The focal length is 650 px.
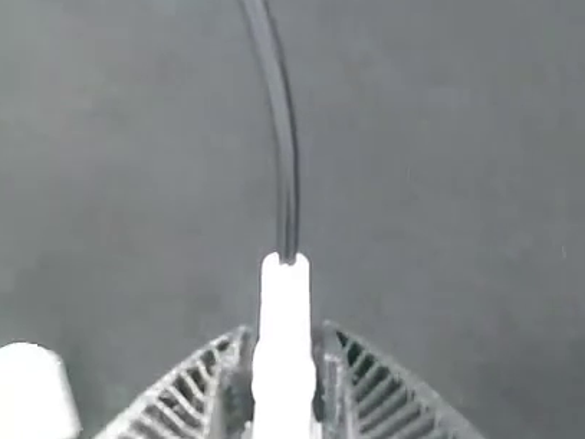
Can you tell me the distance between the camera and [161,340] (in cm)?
20.8

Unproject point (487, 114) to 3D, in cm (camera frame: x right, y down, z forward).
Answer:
(6.8, -3.6, 22.6)

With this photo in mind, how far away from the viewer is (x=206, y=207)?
0.732 feet

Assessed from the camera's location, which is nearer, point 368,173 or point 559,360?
point 559,360

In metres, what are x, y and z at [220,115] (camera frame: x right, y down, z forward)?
(-0.025, -0.036, 0.235)

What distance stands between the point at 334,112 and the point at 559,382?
116 millimetres

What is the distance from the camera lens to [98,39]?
25.1cm

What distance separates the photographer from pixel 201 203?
22.4cm

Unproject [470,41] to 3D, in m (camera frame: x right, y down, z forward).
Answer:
(0.064, -0.064, 0.237)

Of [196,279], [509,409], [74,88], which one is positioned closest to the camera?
[509,409]

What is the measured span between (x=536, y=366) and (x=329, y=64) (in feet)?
0.41

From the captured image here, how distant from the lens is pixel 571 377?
19.1cm

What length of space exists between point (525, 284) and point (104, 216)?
141 mm

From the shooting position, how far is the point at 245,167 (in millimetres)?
227

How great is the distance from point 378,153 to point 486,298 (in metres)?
0.06

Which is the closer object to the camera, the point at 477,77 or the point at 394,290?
the point at 394,290

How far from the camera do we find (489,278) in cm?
20.5

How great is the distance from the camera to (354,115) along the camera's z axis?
0.23 metres

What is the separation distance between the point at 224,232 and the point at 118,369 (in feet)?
0.18

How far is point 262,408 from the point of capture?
11.4cm

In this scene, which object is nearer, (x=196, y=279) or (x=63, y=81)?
(x=196, y=279)

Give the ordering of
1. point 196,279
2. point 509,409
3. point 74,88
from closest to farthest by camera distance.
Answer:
point 509,409 < point 196,279 < point 74,88

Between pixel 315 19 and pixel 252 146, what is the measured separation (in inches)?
2.19
